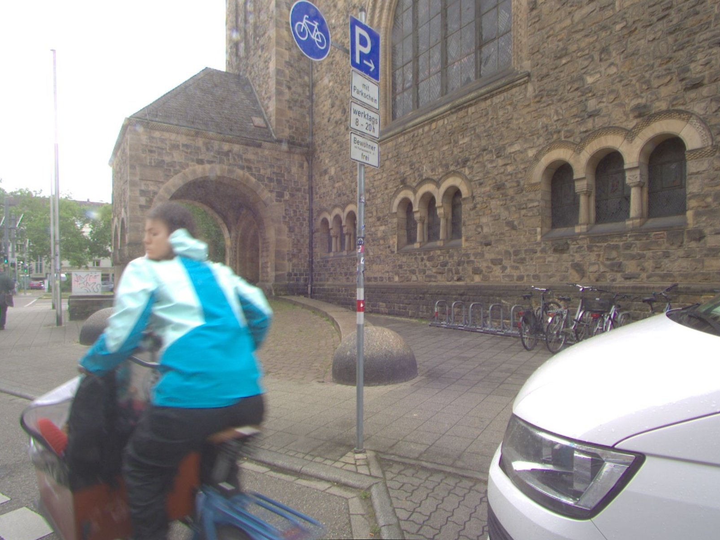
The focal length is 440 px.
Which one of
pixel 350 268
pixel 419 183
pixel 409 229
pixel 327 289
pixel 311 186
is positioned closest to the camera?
pixel 419 183

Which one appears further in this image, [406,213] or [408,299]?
[406,213]

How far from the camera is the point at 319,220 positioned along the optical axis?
19.0m

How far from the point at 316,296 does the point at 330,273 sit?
137 centimetres

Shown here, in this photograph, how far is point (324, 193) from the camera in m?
18.5

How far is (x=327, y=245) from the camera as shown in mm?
19016

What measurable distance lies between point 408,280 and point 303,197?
24.6 ft

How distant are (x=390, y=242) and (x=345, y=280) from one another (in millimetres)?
2987

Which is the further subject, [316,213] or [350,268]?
[316,213]

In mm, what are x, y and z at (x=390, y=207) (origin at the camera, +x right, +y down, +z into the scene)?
(1021, -2014, 14858)

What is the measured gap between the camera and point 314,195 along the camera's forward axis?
19.4m

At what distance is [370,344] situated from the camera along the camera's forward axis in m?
6.23

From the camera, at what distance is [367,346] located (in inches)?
243

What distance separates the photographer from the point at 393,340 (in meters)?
6.35

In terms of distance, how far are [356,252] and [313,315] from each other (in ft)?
13.0

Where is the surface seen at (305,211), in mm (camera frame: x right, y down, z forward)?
(-2338, -2417, 19235)

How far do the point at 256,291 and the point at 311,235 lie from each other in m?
17.6

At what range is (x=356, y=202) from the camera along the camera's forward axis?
1641 cm

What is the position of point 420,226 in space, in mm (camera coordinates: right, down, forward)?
(1865, -1302, 13704)

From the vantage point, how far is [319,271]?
1889 centimetres

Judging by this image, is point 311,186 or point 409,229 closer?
point 409,229

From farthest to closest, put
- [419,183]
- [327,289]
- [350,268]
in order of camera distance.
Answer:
[327,289] > [350,268] > [419,183]

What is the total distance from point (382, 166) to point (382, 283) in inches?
442
